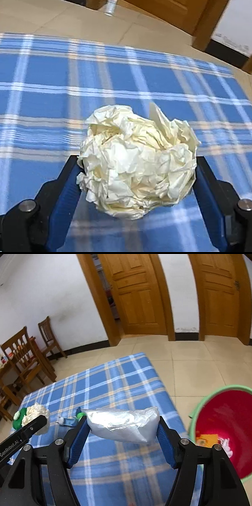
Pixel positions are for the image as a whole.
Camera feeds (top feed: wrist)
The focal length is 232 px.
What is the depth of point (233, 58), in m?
1.681
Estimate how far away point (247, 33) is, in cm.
153.7
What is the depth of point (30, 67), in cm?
25.9
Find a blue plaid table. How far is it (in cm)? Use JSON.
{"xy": [12, 85], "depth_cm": 23.0}
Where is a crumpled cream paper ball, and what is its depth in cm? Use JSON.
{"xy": [139, 161], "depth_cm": 9.6}
